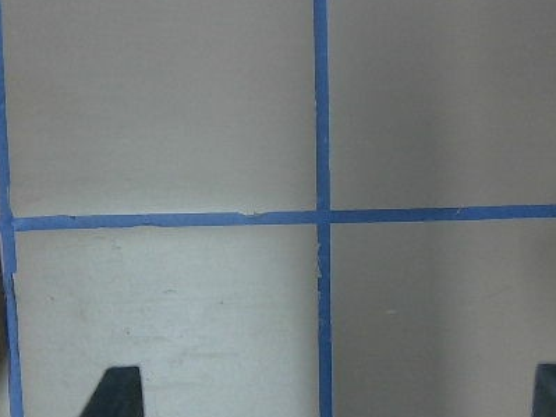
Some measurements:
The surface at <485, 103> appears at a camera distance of 48 cm.
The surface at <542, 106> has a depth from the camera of 48 cm.
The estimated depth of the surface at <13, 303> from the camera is 50 cm.
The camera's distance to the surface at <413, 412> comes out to 49 cm.
